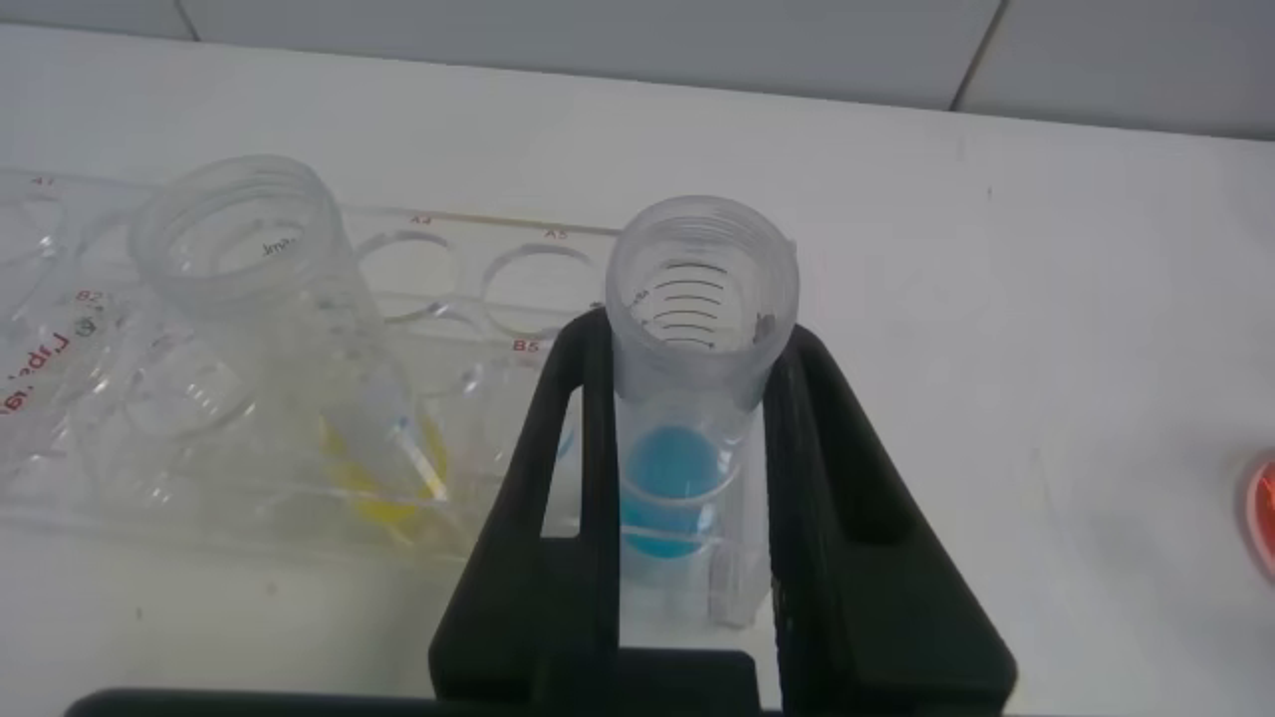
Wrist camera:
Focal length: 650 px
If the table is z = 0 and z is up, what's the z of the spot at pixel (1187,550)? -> 0.0cm.
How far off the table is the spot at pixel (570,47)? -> 1.6cm.
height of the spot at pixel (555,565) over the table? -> 11.7cm.
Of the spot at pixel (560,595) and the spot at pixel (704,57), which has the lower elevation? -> The spot at pixel (704,57).
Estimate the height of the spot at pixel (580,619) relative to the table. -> 12.0cm.
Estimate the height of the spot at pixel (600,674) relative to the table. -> 12.5cm.
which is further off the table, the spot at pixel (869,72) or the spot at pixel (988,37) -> The spot at pixel (988,37).
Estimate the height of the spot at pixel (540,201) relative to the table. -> 0.0cm.
